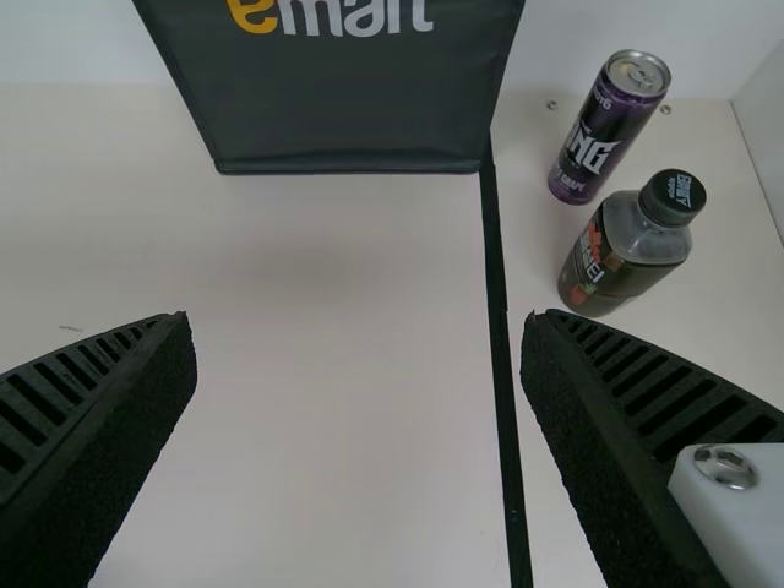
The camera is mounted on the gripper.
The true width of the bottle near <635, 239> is 75 mm.
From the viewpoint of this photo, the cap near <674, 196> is 329 mm away.
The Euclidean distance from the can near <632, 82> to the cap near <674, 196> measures 125 mm.
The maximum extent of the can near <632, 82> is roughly 154 mm.
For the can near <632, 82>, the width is 54 mm.
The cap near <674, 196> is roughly 42 mm across.
